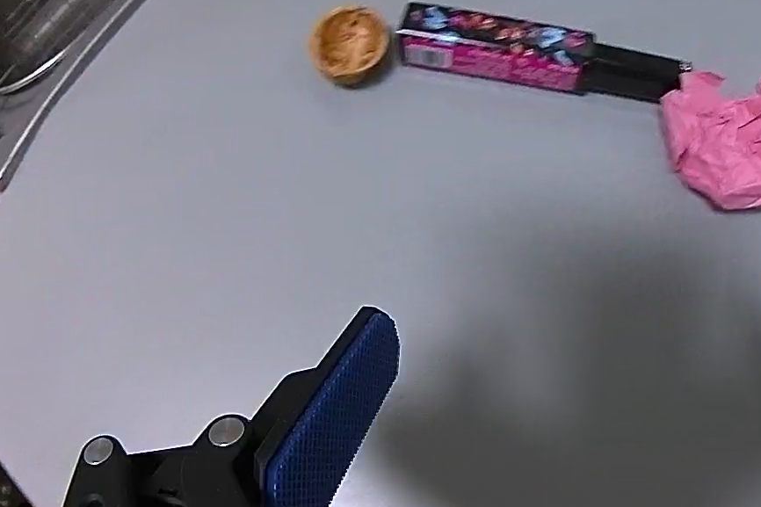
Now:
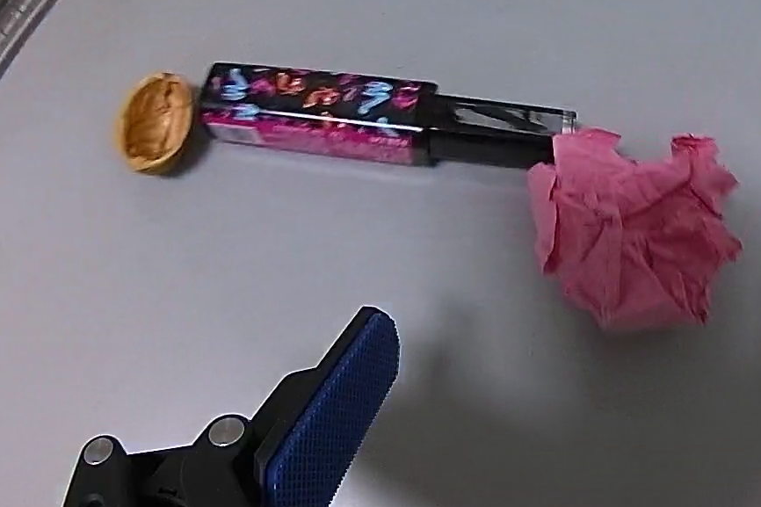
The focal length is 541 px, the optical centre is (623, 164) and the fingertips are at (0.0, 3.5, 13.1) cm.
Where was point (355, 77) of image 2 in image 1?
[534, 23]
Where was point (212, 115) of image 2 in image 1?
[412, 39]
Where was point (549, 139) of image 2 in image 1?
[677, 75]
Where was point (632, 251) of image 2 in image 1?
[735, 153]
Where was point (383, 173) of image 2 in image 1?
[542, 98]
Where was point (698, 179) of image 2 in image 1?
out of view
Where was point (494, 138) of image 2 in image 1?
[640, 72]
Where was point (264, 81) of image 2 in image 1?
[459, 18]
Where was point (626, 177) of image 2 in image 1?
[730, 104]
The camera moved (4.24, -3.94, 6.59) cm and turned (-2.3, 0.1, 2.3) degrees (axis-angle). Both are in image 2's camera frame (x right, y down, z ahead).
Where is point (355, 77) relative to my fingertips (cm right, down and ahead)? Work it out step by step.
In image 1: (534, 23)
Lens distortion: too large to triangulate
Depth ≈ 15.2 cm
Right of the camera ≈ -8.3 cm
Down from the camera ≈ -2.7 cm
Offset = (right, down, depth) − fingertips = (-8.3, -2.7, 15.2) − (0.0, 3.5, 13.1) = (-8.3, -6.2, 2.1) cm
Between the fingers? no
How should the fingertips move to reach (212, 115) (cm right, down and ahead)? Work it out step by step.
In image 1: (412, 39)
Lens distortion: too large to triangulate
Depth ≈ 13.5 cm
Right of the camera ≈ -13.1 cm
Down from the camera ≈ -1.6 cm
Offset = (right, down, depth) − fingertips = (-13.1, -1.6, 13.5) − (0.0, 3.5, 13.1) = (-13.1, -5.1, 0.4) cm
Between the fingers? no
